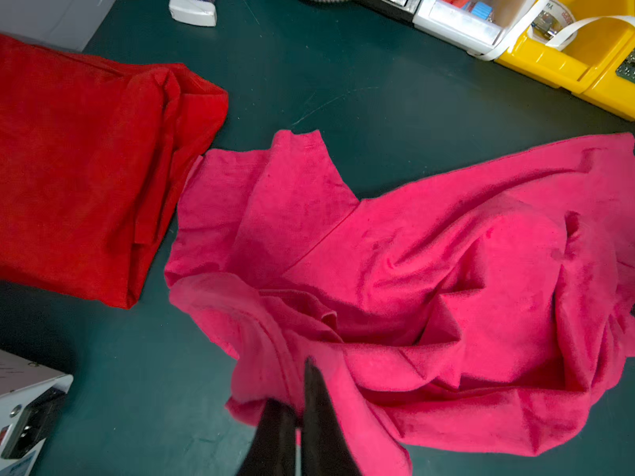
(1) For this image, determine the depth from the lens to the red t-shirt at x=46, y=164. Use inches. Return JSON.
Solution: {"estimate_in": 8.5}
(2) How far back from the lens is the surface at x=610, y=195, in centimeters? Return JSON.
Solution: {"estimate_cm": 35.2}
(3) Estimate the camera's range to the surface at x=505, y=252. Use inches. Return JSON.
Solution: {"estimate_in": 12.1}
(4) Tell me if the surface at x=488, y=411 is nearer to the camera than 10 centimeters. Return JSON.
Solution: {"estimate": false}
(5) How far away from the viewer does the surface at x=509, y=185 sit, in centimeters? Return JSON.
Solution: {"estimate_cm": 33.6}
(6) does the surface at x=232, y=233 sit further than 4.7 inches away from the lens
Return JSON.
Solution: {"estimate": true}
